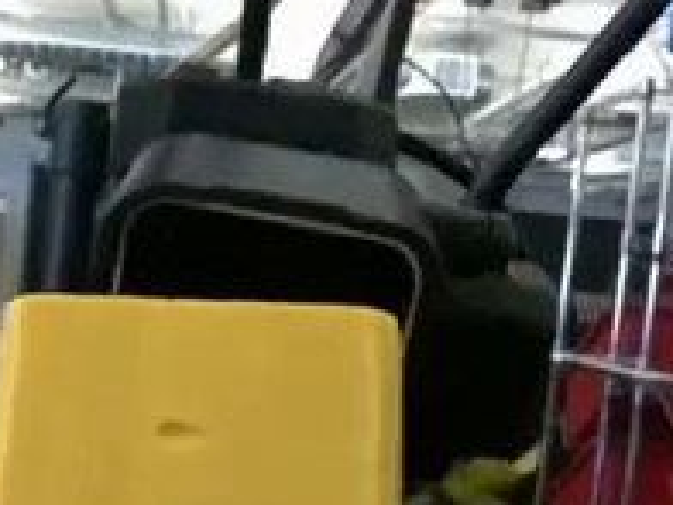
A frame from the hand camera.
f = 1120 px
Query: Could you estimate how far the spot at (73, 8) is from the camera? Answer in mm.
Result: The depth is 5117 millimetres.
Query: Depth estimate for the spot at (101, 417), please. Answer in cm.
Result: The depth is 8.4 centimetres.
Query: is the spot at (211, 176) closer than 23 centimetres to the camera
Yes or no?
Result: yes
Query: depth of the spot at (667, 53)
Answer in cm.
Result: 239.5 centimetres, roughly.
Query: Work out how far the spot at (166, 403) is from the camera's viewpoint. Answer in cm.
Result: Estimated at 8.5 centimetres.
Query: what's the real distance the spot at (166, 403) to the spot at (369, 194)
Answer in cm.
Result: 8.7 centimetres
